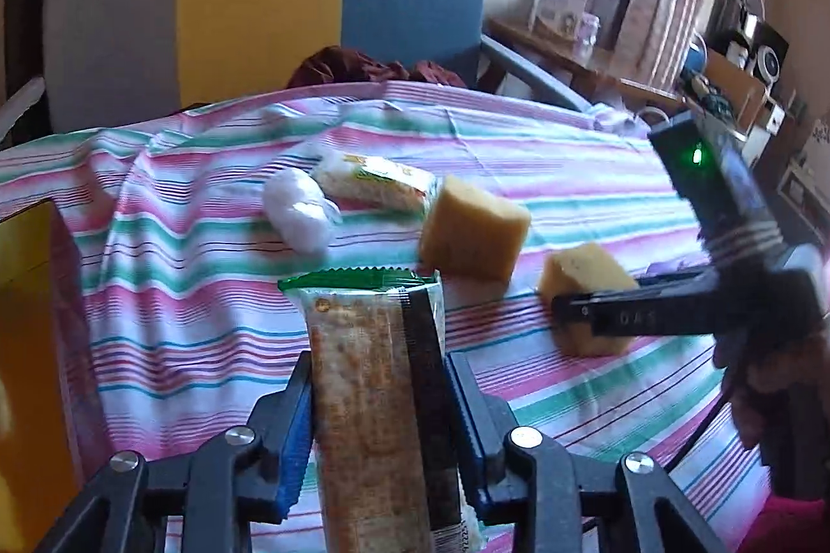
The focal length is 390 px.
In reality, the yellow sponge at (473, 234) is 6.8 centimeters wide.
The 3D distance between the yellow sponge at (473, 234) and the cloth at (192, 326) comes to 18.6 centimeters.
